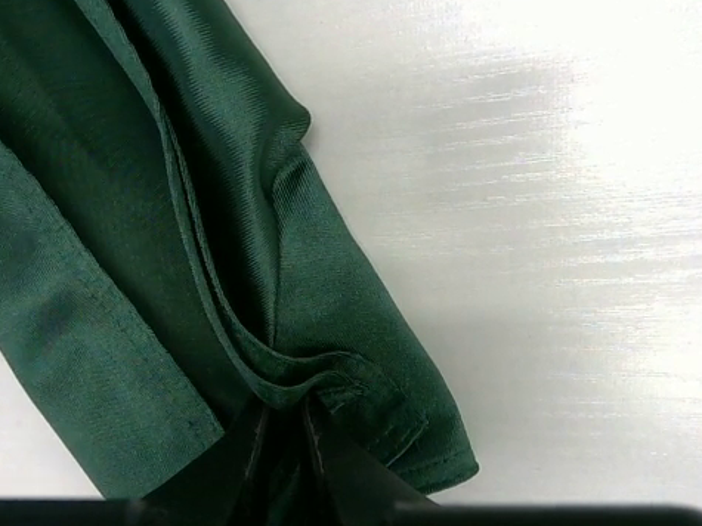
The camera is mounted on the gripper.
- the cloth at (86,139) along-axis offset from the gripper tips: 2.2 inches
- the cloth at (86,139) sideways distance from gripper: 2.0 inches left
